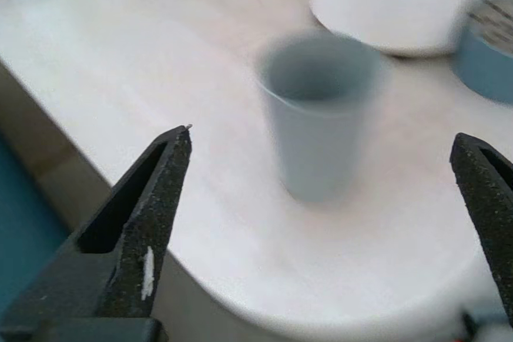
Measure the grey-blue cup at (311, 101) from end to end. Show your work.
Physical size ≈ 12.4 cm
Edge pixels: (288, 190), (330, 33)
Size in the image = √((330 − 288)² + (190 − 33)²) = 163 px
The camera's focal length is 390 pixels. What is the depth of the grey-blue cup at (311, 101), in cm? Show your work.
Distance = focal length × physical size ÷ size in the image = 390 × 12.4 ÷ 163 = 29.7 cm
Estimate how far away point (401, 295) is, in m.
0.256
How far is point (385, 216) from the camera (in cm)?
30.0
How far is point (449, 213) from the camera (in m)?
0.299
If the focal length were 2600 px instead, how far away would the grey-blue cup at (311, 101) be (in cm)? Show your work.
Distance = focal length × physical size ÷ size in the image = 2600 × 12.4 ÷ 163 = 197.8 cm
